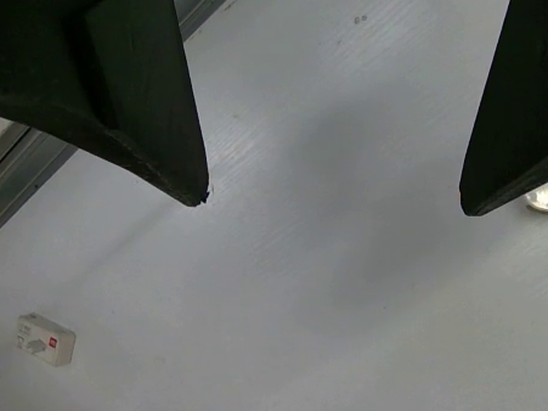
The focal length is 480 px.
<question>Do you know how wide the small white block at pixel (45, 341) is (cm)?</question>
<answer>3.5 centimeters.</answer>
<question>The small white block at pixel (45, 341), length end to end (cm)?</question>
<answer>5.8 centimeters.</answer>
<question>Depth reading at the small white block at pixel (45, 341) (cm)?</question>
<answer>42.5 centimeters.</answer>
